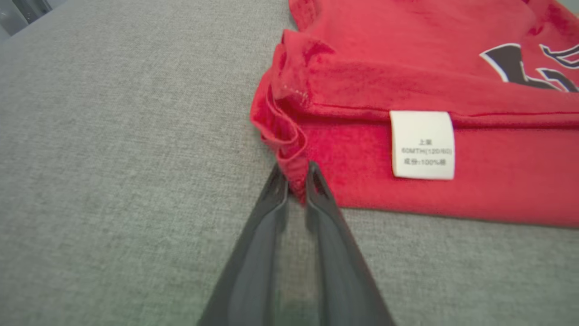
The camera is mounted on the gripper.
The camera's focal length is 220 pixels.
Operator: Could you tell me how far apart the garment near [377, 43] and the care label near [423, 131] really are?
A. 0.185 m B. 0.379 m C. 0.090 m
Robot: C. 0.090 m
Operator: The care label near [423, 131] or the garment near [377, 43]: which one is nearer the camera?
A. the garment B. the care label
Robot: B. the care label
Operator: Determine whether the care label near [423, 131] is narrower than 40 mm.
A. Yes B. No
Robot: A. Yes
